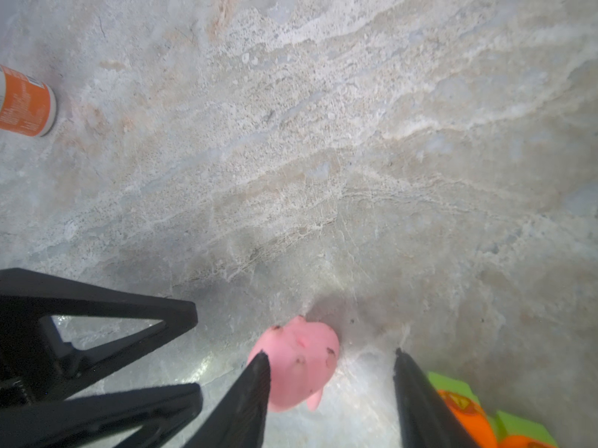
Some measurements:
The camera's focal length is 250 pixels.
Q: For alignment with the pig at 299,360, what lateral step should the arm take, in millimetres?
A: left by 13 mm
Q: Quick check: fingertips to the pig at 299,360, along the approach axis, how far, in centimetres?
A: 0.9 cm
